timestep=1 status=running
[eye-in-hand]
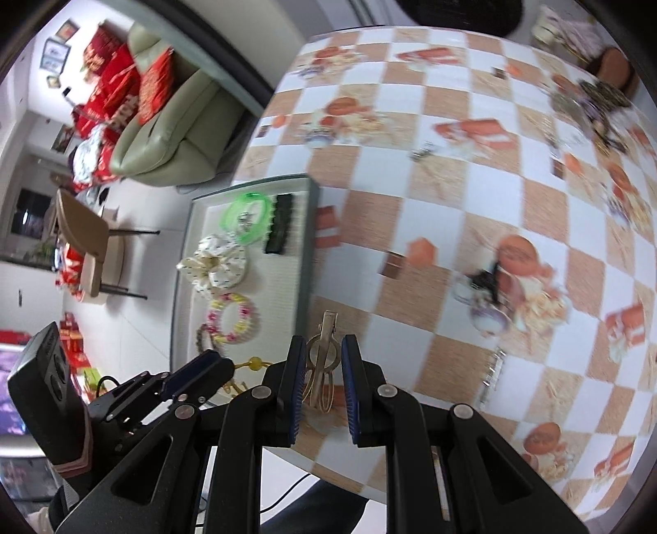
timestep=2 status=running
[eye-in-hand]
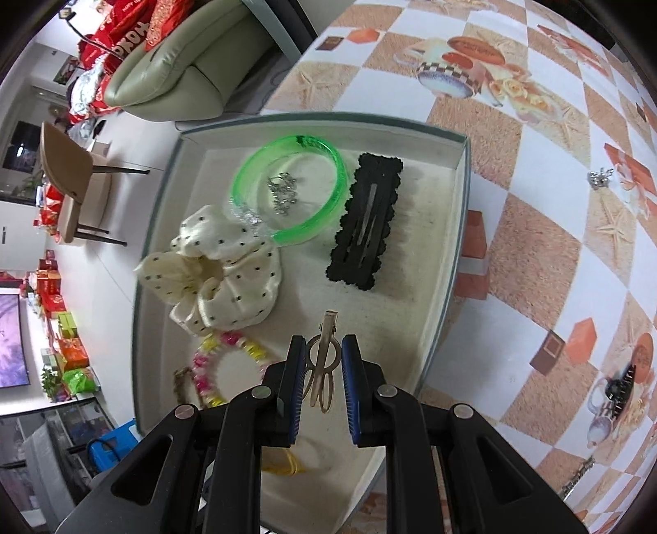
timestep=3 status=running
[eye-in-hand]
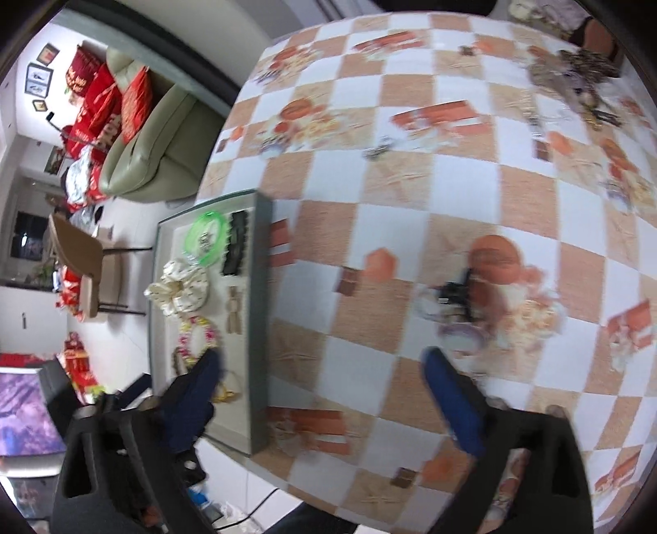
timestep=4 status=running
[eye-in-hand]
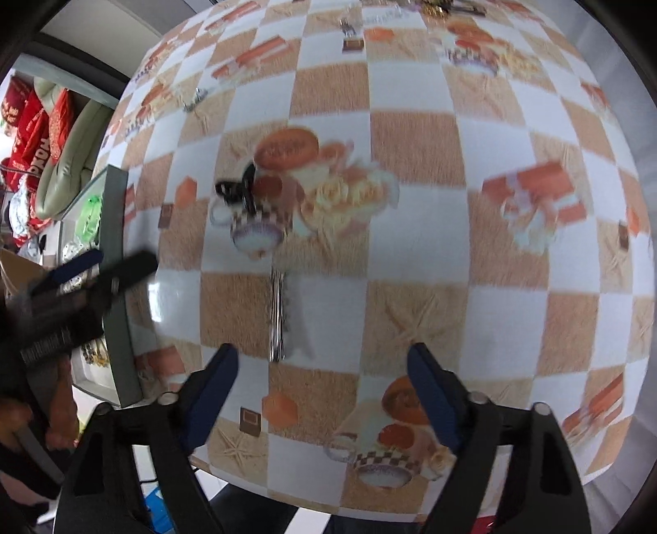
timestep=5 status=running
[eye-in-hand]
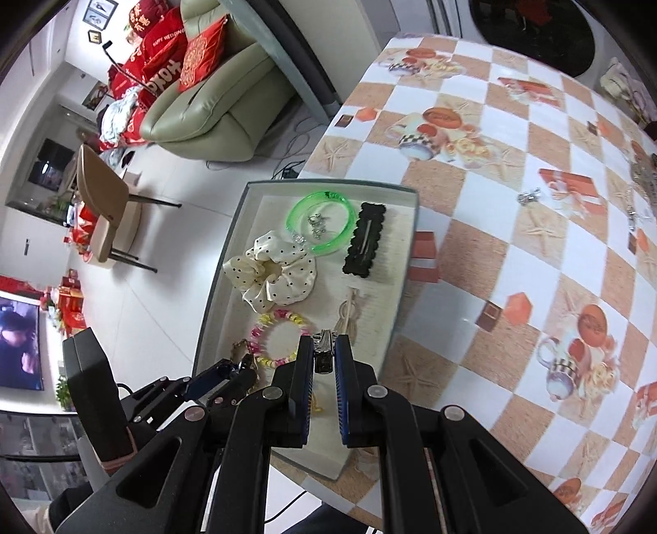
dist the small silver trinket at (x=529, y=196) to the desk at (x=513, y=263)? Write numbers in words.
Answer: Eighty-two millimetres.
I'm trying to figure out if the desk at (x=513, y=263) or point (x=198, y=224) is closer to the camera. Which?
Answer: The desk at (x=513, y=263).
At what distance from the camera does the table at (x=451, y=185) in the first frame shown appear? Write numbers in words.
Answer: Two hundred thirty-three millimetres.
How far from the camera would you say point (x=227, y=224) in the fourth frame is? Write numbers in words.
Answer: One hundred eighty-seven millimetres.
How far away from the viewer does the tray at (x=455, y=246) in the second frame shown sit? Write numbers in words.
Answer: One hundred one millimetres.
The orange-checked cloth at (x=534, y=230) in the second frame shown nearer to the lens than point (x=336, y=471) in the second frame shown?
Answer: Yes.
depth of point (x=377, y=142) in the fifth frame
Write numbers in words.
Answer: Two hundred seventy-six millimetres.
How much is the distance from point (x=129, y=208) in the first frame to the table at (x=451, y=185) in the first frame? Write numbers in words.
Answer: Two thousand five hundred fifty-seven millimetres.
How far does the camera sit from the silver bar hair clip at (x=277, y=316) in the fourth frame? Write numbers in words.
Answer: One hundred seventy-three millimetres.
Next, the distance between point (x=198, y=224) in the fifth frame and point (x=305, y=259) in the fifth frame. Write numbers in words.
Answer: One thousand two hundred twenty-seven millimetres.
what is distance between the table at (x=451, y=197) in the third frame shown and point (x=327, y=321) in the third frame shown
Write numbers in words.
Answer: One hundred sixty-three millimetres.
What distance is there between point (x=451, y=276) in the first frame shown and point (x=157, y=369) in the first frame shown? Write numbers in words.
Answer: One thousand six hundred sixty-five millimetres.
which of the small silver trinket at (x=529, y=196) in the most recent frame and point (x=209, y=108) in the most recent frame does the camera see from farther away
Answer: Point (x=209, y=108) in the most recent frame.
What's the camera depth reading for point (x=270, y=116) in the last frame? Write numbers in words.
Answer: Nine hundred twenty millimetres.
